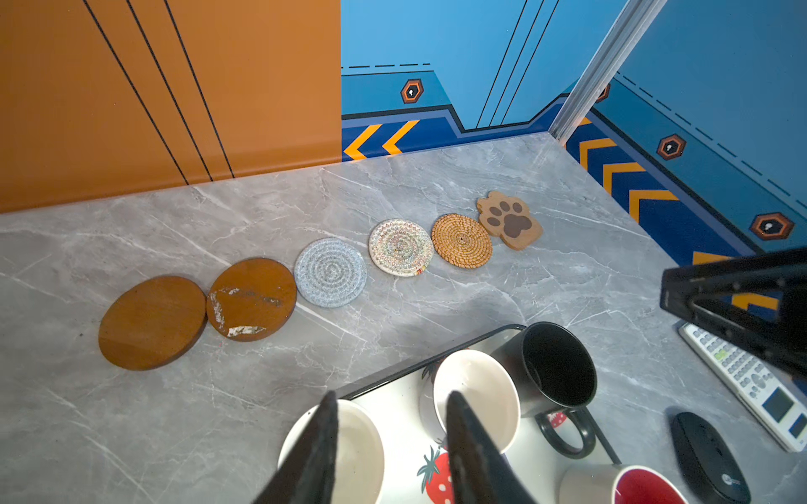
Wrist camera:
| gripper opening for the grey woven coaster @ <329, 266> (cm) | 10.6 |
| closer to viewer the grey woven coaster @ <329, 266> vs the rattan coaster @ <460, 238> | grey woven coaster |
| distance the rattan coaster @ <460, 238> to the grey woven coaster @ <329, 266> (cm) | 22.6 |
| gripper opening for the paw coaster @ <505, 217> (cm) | 12.0 |
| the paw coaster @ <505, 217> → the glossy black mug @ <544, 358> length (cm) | 25.6 |
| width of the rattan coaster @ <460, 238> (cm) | 10.8 |
